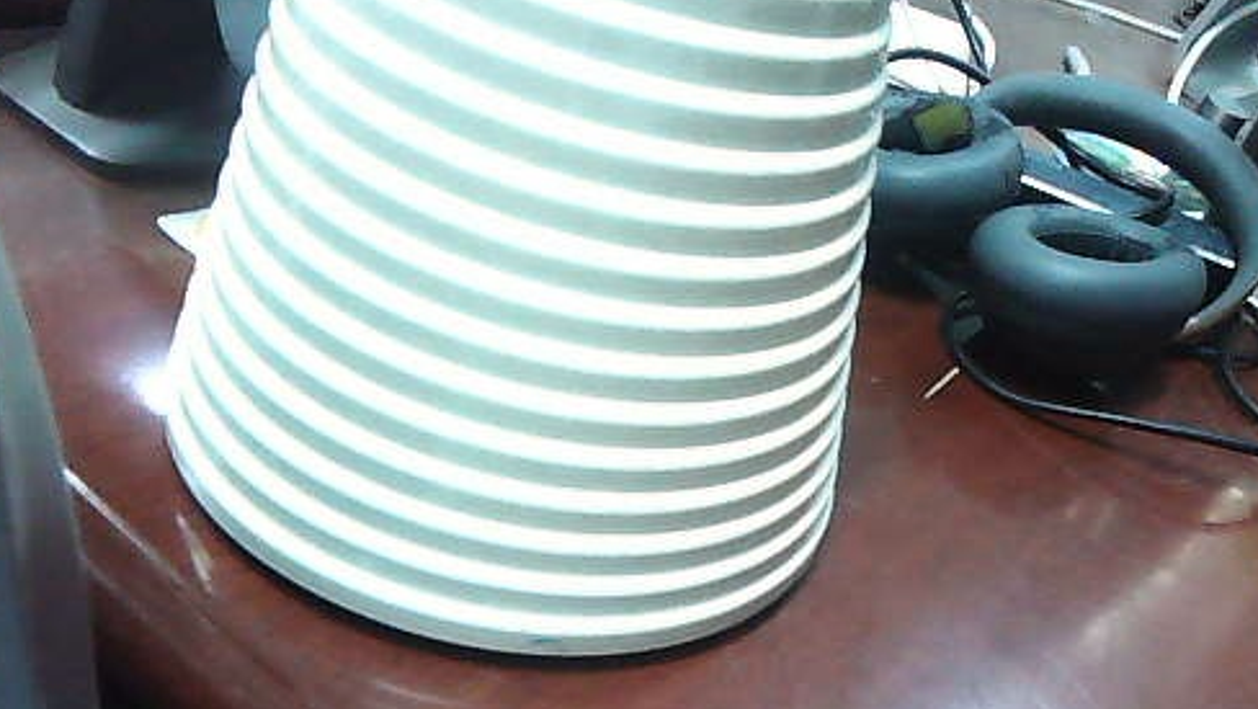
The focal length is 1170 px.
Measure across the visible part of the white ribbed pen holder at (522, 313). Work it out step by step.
Actual size ≈ 13.6 cm
Edge pixels: (211, 216), (856, 294)
Size in the image = √((856 - 211)² + (294 - 216)²) = 650 px
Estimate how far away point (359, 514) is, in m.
0.234
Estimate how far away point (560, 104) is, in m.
0.203
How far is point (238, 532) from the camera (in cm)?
24.9
